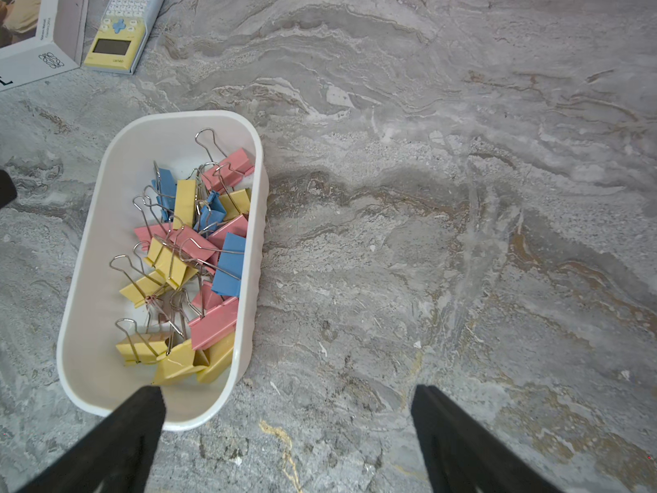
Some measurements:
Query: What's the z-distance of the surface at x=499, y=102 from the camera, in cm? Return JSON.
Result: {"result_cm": 29.5}
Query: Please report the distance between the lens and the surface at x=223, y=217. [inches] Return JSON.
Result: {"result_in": 10.0}
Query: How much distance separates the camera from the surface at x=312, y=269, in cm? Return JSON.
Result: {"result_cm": 27.0}
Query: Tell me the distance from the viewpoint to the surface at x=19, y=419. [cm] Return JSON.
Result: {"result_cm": 25.3}
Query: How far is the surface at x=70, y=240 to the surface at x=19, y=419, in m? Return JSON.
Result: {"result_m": 0.186}
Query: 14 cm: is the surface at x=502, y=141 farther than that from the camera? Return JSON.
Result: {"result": true}
